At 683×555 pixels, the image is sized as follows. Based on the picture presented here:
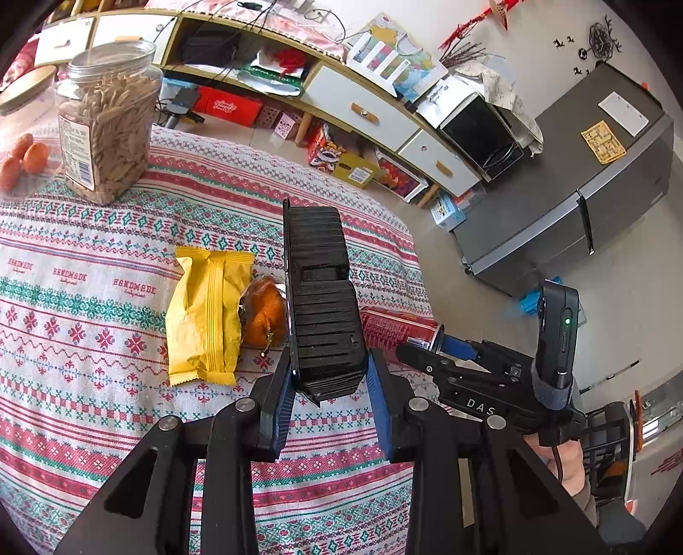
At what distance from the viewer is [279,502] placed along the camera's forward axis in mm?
169

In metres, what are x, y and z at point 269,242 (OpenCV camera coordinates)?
(-0.072, -0.051, 0.289)

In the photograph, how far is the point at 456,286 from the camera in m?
1.249

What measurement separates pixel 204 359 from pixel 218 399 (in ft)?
0.128

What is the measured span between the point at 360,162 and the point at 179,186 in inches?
35.42

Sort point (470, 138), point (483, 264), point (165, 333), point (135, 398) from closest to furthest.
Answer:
point (135, 398) → point (165, 333) → point (470, 138) → point (483, 264)

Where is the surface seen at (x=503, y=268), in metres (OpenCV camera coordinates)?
(0.977, -0.119, 1.315)

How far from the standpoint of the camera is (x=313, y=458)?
206 mm

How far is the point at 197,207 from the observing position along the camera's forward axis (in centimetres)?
25.4

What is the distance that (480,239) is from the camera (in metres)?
1.336

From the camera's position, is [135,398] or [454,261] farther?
[454,261]

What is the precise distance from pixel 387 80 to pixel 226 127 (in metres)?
0.670

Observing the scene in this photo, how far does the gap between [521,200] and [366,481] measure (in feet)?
4.817

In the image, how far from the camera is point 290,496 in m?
0.175

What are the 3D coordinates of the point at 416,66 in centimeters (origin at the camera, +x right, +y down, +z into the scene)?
(36.2, -97.9, 82.6)

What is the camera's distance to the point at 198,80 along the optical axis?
658 mm

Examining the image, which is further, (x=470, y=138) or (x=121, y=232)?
(x=470, y=138)

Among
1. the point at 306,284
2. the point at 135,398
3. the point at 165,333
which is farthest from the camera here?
the point at 165,333

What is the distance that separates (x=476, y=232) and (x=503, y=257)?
0.235 m

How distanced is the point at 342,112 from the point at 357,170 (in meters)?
0.261

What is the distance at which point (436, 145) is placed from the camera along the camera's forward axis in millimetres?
1000

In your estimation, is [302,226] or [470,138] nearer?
[302,226]

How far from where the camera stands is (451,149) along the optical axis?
3.329 feet
